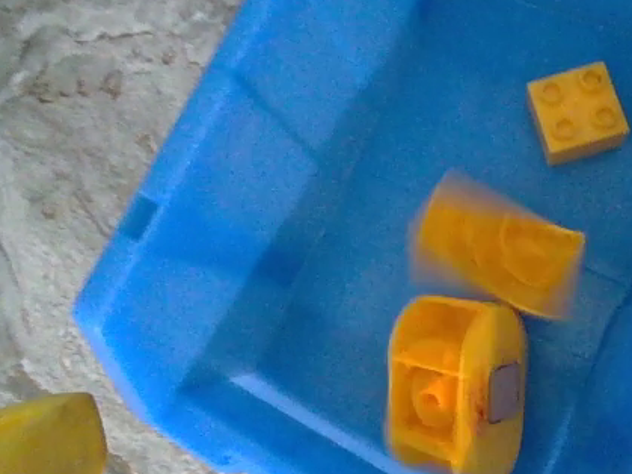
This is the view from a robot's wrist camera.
If a finger tracing straight across the picture must touch the rounded brick near (x=457, y=394) before the square four-stud brick near (x=578, y=112), does it start from the right or left?
=> left
Which side of the frame, left or right, would you cut away to lose the rounded brick near (x=457, y=394) while keeping the square four-stud brick near (x=578, y=112)?
=> left
